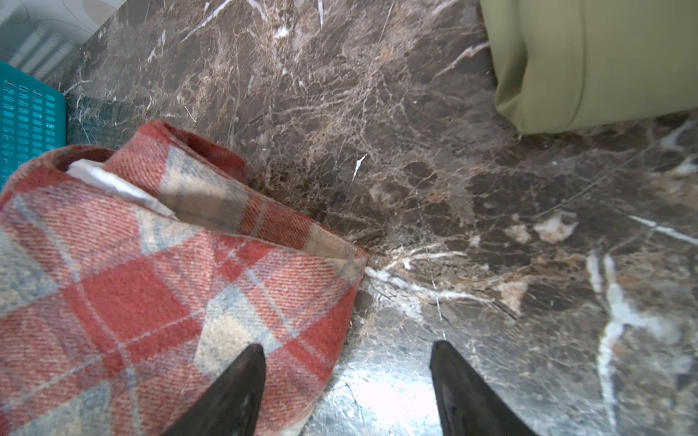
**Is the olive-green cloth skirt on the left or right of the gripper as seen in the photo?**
right

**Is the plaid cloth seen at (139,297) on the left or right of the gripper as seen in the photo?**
left

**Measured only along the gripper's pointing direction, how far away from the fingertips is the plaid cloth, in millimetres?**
29 millimetres

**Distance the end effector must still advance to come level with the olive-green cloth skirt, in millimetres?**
33 millimetres

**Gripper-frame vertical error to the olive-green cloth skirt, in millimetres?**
up: 94 millimetres

